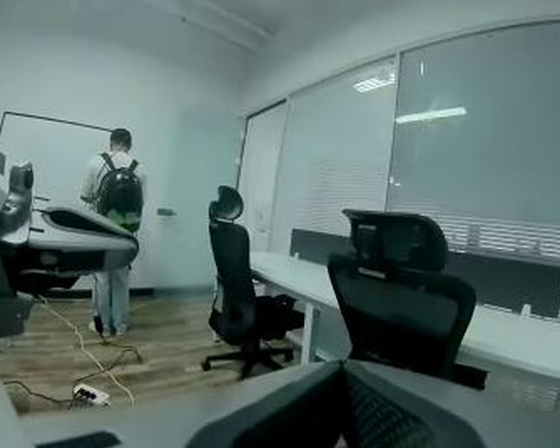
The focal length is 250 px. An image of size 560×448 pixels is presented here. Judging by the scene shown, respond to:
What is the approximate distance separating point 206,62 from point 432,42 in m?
2.796

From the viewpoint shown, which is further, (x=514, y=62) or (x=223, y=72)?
(x=223, y=72)

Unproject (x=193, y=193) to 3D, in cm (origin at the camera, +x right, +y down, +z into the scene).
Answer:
(-106.8, -37.8, 313.2)

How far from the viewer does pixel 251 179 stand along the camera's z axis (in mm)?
3035

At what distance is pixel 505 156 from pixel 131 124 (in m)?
3.404

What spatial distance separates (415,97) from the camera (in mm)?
1404

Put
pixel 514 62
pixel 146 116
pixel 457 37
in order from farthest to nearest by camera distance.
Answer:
1. pixel 146 116
2. pixel 457 37
3. pixel 514 62

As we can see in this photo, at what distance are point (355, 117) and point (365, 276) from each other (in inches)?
59.55

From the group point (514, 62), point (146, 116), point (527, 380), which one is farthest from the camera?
point (146, 116)

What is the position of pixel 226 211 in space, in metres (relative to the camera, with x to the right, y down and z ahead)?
(-0.299, -0.070, 1.438)

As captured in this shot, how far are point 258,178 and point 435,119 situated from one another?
2005 millimetres

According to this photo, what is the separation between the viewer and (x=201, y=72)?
10.076 ft

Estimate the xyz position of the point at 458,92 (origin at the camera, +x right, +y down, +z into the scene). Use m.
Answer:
(1.017, -0.815, 1.167)

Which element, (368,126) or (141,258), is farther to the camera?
(141,258)

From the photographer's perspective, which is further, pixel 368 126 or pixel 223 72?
pixel 223 72

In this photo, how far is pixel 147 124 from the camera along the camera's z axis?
2.796 metres

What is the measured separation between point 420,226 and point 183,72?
343.2 cm

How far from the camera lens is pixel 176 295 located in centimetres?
304.3

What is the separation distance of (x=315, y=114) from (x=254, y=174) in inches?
42.29

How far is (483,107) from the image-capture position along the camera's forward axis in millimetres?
1042

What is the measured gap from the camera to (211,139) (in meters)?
3.212

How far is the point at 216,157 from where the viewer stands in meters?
3.262

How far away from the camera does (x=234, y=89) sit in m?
3.332
